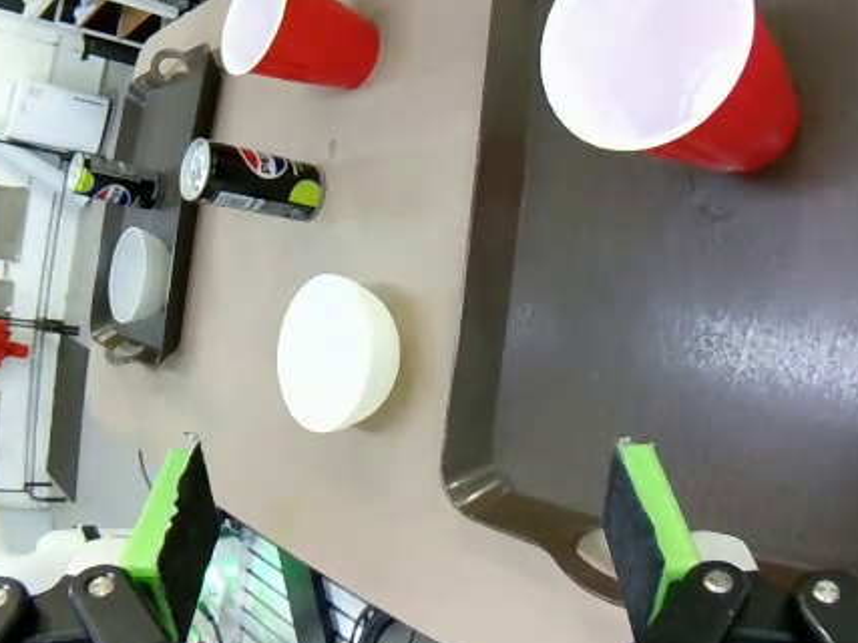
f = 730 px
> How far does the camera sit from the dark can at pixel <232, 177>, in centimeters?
about 56.7 cm
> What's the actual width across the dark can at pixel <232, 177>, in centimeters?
about 4.8 cm
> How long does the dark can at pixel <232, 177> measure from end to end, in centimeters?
about 12.6 cm
